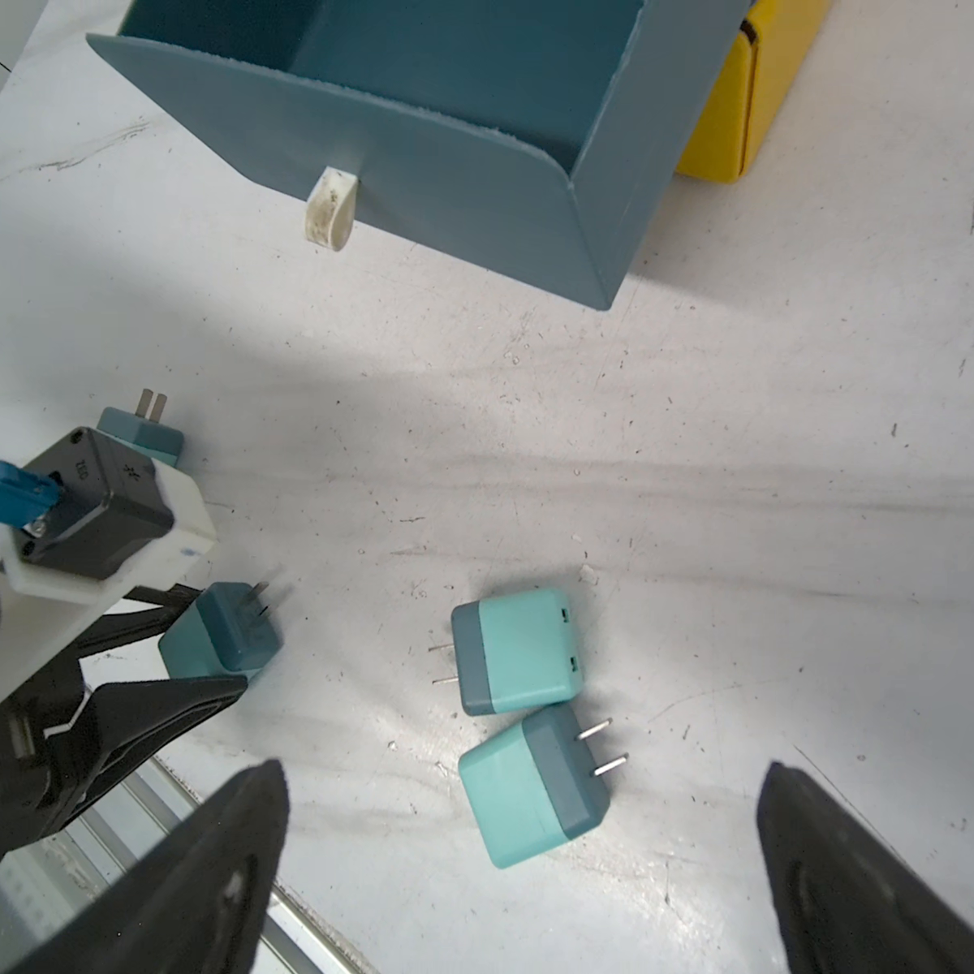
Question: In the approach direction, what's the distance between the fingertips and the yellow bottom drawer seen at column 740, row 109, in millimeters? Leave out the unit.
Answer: 186

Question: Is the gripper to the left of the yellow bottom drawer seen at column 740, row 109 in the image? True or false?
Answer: true

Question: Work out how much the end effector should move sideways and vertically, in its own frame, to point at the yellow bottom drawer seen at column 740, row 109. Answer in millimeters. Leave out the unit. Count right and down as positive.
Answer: 82, -116

